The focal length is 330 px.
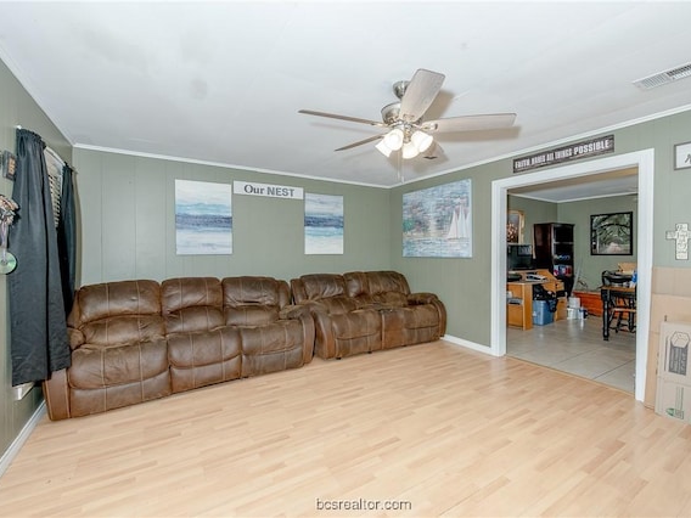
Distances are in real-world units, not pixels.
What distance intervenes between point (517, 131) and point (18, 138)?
4.01 meters

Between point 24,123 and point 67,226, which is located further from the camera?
point 67,226

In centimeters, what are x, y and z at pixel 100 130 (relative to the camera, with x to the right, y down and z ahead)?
(-240, -126, 339)

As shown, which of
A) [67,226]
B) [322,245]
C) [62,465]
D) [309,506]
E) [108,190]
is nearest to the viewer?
[309,506]

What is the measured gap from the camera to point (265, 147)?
3.84 m

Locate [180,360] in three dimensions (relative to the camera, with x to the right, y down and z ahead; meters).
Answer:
(-1.53, 0.95, 3.17)

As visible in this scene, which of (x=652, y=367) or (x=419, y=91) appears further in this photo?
(x=652, y=367)

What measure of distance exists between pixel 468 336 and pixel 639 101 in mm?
3175

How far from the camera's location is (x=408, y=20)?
1.68m

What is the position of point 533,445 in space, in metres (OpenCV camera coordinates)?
(1.29, 1.28, 2.20)

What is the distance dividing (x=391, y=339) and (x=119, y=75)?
3777 mm

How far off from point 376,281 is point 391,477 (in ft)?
11.5

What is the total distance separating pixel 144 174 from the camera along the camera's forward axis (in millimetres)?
4136

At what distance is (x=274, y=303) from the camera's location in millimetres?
4341

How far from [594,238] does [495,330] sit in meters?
4.84

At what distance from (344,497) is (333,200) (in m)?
4.30

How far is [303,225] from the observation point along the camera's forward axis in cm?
518

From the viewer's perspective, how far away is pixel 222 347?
3362 millimetres

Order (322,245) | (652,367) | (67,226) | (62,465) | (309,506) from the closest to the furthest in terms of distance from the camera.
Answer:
(309,506), (62,465), (652,367), (67,226), (322,245)

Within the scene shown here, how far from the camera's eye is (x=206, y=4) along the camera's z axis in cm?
163

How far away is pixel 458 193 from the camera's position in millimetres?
4661

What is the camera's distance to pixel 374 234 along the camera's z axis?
19.3ft

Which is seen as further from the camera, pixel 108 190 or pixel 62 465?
pixel 108 190
